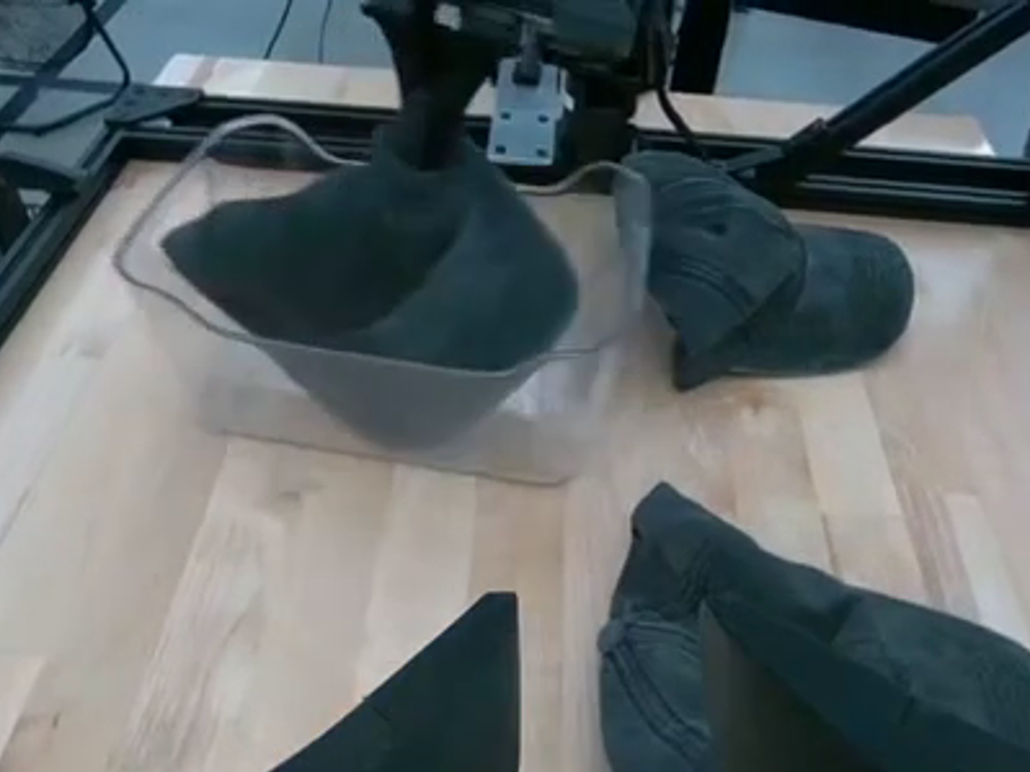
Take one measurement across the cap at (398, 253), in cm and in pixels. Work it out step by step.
Physical size ≈ 14.5 cm
Endpoints: (285, 367), (490, 163)
Size in the image = √((490 - 285)² + (367 - 163)²) = 289 px
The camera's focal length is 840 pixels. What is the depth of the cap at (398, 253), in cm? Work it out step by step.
Distance = focal length · physical size / size in the image = 840 · 14.5 / 289 = 42.1 cm
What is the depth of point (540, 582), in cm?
41.8
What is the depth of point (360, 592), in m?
0.409
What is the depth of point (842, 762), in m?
0.067
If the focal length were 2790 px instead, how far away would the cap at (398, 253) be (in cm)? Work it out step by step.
Distance = focal length · physical size / size in the image = 2790 · 14.5 / 289 = 140.0 cm
